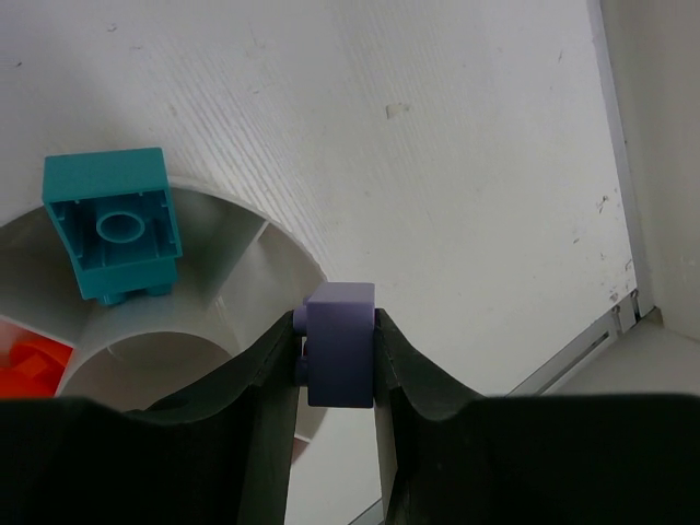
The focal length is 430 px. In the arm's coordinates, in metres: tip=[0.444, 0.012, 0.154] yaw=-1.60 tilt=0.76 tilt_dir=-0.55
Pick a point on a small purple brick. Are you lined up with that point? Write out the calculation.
Small purple brick: at (339, 348)
Where the gripper would land, going straight down: (254, 253)
Gap right in the picture ≈ -0.010 m (measured parallel to the ground, though from here the point appears right of the landing spot)
Gap up in the picture ≈ 0.002 m
Picture right, in the arm's axes = (cos(yaw), sin(yaw)) = (cos(-1.60), sin(-1.60)) = (-0.029, -1.000)
Picture up, in the arm's axes = (-sin(yaw), cos(yaw)) = (1.000, -0.029)
Move = gap right × picture right + gap up × picture up = -0.010 × (-0.029, -1.000) + 0.002 × (1.000, -0.029) = (0.002, 0.010) m
New position = tip + move = (0.444, 0.012) + (0.002, 0.010) = (0.446, 0.022) m
Length of the move = √(0.002² + 0.010²) = 0.010 m
Lined up (within 0.02 m)? 0.010 < 0.02, so yes
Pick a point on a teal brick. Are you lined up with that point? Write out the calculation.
Teal brick: at (114, 222)
Where the gripper would land, going straight down: (254, 253)
Gap right in the picture ≈ -0.066 m
Gap up in the picture ≈ 0.036 m
Picture right, in the arm's axes = (cos(yaw), sin(yaw)) = (cos(-1.60), sin(-1.60)) = (-0.029, -1.000)
Picture up, in the arm's axes = (-sin(yaw), cos(yaw)) = (1.000, -0.029)
Move = gap right × picture right + gap up × picture up = -0.066 × (-0.029, -1.000) + 0.036 × (1.000, -0.029) = (0.038, 0.065) m
New position = tip + move = (0.444, 0.012) + (0.038, 0.065) = (0.482, 0.077) m
Length of the move = √(0.038² + 0.065²) = 0.075 m
Lined up (within 0.02 m)? 0.075 ≥ 0.02, so no
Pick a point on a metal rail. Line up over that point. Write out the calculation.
Metal rail: at (613, 317)
Where the gripper would land, going straight down: (254, 253)
Gap right in the picture ≈ 0.370 m
Gap up in the picture ≈ -0.108 m
Picture right, in the arm's axes = (cos(yaw), sin(yaw)) = (cos(-1.60), sin(-1.60)) = (-0.029, -1.000)
Picture up, in the arm's axes = (-sin(yaw), cos(yaw)) = (1.000, -0.029)
Move = gap right × picture right + gap up × picture up = 0.370 × (-0.029, -1.000) + (-0.108) × (1.000, -0.029) = (-0.119, -0.367) m
New position = tip + move = (0.444, 0.012) + (-0.119, -0.367) = (0.325, -0.355) m
Length of the move = √((-0.119)² + (-0.367)²) = 0.386 m
Lined up to begin with (within 0.02 m)? 0.386 ≥ 0.02, so no
